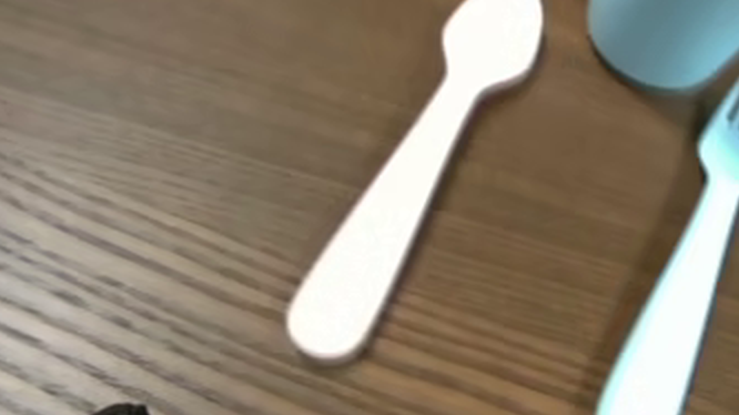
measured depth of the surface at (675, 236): 229 mm
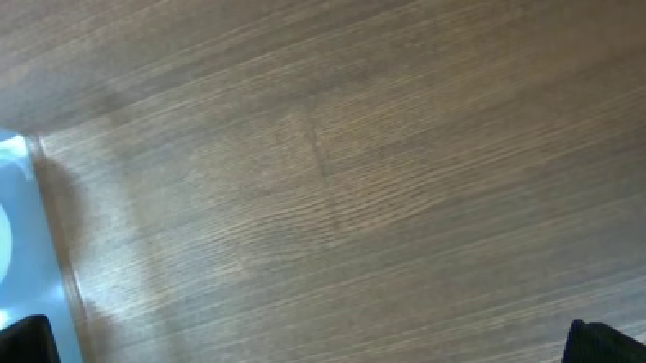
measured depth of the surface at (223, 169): 391 mm
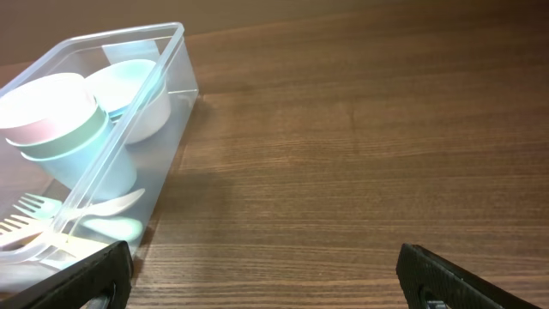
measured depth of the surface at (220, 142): 342 mm
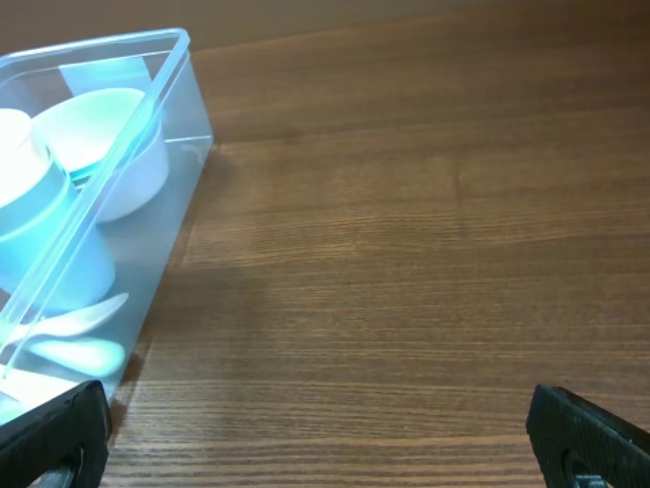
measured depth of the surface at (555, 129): 355 mm
